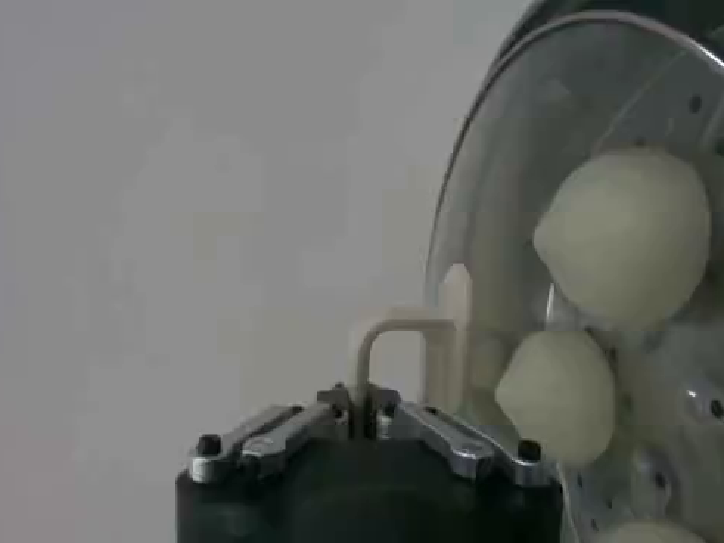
The z-distance from the camera to the point at (27, 182) is 47 cm.
The z-distance from the camera to the point at (454, 129) is 51 cm.
The z-distance from the camera to the point at (183, 222) is 49 cm.
The z-distance from the camera to the point at (531, 393) is 27 cm.
The z-distance from the camera to the point at (5, 115) is 46 cm.
